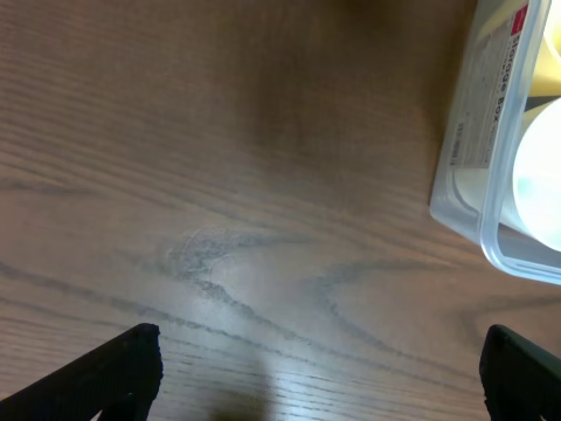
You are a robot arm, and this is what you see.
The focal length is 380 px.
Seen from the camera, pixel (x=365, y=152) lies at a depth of 25 centimetres.
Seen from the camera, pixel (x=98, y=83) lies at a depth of 25 centimetres.
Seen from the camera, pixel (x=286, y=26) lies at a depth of 24 centimetres.
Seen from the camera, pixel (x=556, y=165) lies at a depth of 17 centimetres.
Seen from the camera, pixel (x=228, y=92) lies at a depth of 25 centimetres.
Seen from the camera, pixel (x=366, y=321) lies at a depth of 27 centimetres.
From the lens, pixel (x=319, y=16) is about 24 centimetres away.
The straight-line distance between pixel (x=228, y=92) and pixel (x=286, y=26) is 6 centimetres.
